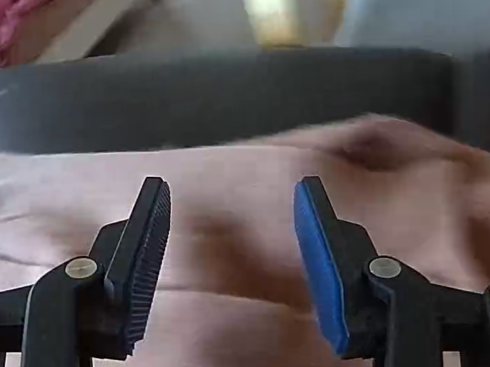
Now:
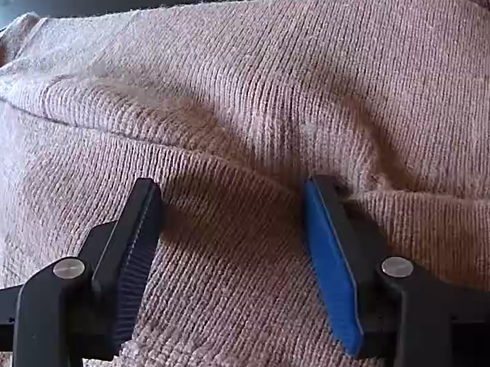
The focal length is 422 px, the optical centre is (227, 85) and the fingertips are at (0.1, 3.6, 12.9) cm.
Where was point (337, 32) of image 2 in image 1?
[217, 182]
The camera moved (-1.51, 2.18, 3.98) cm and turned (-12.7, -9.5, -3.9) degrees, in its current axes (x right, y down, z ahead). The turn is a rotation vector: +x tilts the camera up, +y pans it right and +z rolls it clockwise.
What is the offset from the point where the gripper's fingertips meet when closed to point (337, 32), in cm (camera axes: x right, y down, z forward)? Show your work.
Same point in image 1: (217, 182)
Lens distortion: too large to triangulate
Depth by eye ≈ 14.7 cm
Right of the camera ≈ 4.0 cm
Down from the camera ≈ -1.9 cm
From the fingertips = (right, down, depth) − fingertips = (4.0, -1.9, 14.7) − (0.1, 3.6, 12.9) = (3.9, -5.5, 1.8) cm
Would closing now pinch that exact spot? no
